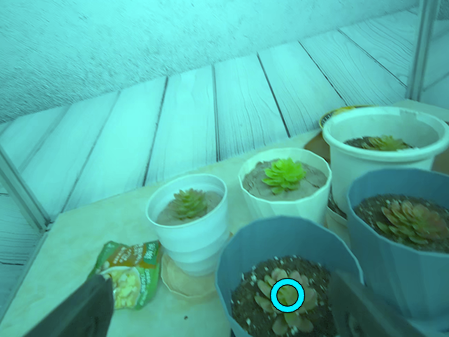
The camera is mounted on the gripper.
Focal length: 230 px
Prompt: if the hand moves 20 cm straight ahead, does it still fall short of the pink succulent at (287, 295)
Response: nope

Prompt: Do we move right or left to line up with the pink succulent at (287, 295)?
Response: right

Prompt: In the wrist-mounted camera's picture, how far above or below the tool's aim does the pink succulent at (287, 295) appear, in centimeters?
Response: down 14.6

